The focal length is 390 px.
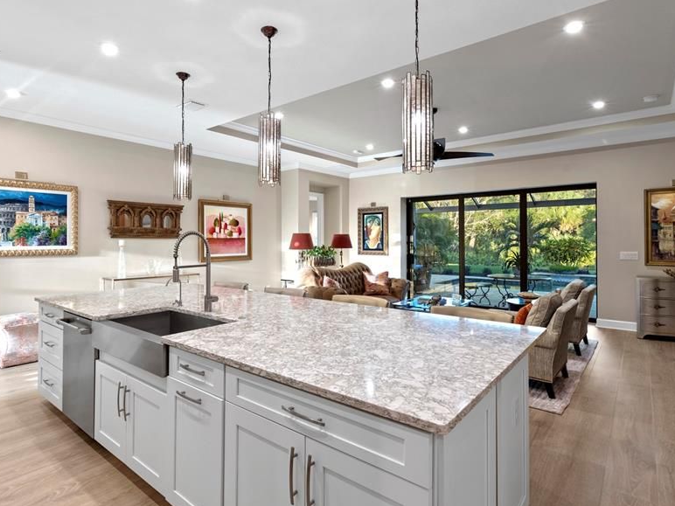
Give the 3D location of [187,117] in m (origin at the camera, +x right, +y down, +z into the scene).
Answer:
(-1.77, -1.60, 4.52)

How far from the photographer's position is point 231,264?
673 centimetres

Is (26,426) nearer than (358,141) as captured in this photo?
Yes

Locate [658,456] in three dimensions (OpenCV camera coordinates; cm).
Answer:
(196, 124, 254)

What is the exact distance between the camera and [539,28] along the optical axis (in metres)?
2.98

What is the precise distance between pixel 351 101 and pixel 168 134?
256 cm

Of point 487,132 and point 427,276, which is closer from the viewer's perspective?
point 487,132

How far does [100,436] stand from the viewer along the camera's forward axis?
229cm

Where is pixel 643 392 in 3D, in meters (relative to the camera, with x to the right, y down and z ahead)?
(2.62, 1.20, 3.53)

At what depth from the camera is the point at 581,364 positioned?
4.28 meters

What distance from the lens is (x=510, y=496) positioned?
1.66 metres

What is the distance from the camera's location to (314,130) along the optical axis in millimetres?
5846

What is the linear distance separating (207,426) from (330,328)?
74 cm

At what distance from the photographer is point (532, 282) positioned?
6.78m

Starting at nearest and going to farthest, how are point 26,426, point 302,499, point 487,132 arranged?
point 302,499
point 26,426
point 487,132

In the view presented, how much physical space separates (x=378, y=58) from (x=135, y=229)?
13.1 ft

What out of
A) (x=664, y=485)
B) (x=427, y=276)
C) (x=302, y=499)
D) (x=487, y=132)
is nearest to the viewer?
(x=302, y=499)

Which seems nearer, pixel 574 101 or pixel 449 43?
pixel 449 43

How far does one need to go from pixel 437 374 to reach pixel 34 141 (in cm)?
526

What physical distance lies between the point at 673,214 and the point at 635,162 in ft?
2.78

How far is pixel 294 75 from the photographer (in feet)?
11.0

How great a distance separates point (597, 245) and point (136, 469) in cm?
640

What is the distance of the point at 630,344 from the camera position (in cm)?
509
